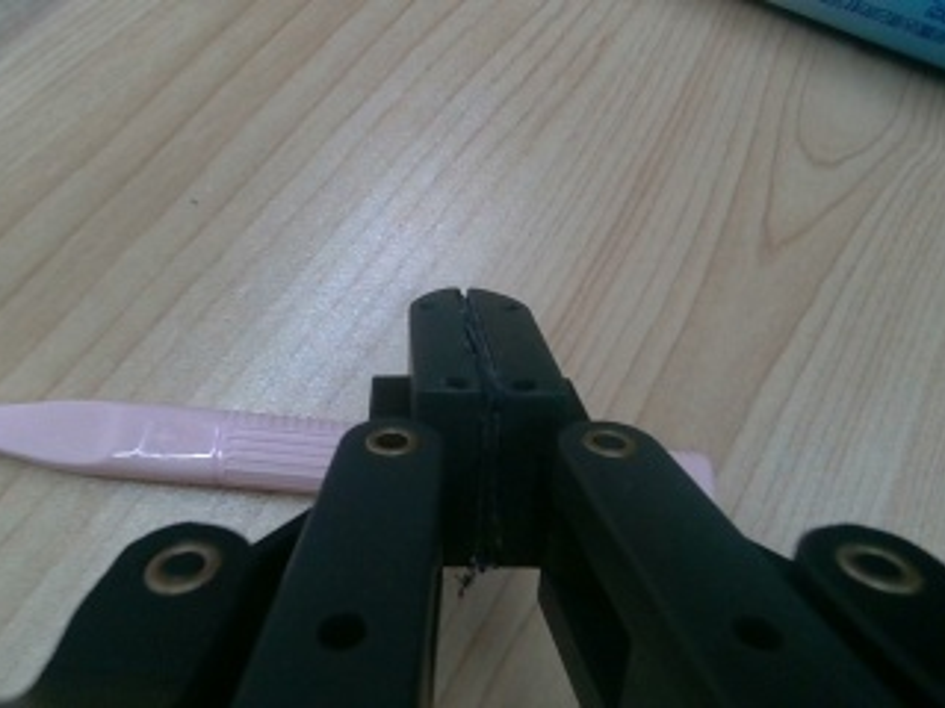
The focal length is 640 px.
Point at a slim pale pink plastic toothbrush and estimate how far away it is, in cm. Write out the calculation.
Pixel: (95, 441)
Edge pixels: (69, 469), (74, 401)
Size in the image = √((74 − 69)² + (469 − 401)²) = 68 px
Actual size ≈ 1.2 cm
Depth = focal length × actual size / size in the image = 640 × 1.2 / 68 = 11.3 cm
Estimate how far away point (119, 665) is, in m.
0.050
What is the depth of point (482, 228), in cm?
13.6
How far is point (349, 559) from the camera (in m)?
0.058
